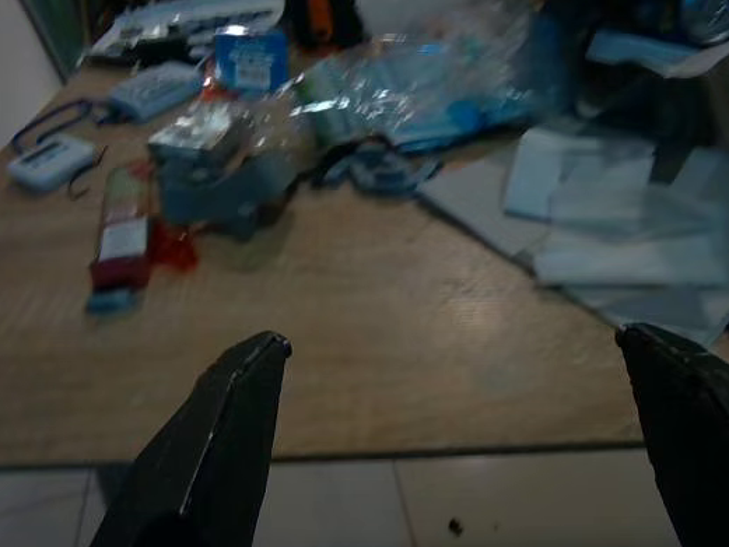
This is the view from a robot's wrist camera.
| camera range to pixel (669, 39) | 16.1 inches |
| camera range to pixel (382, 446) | 10.8 inches |
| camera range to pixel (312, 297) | 14.1 inches |
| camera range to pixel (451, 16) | 19.5 inches |
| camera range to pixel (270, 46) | 23.2 inches |
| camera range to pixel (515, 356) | 11.9 inches |
